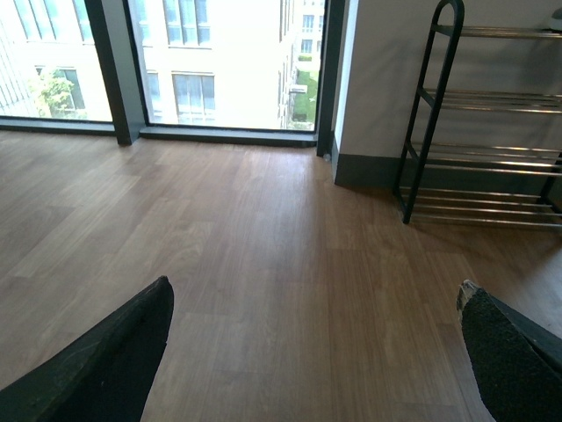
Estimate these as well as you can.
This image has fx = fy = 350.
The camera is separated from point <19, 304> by 72.3 cm.
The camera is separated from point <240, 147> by 148.4 cm.
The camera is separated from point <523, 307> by 75.1 cm.
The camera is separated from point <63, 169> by 127.6 cm.
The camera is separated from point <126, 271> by 81.6 cm.
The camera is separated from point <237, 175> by 125.7 cm.
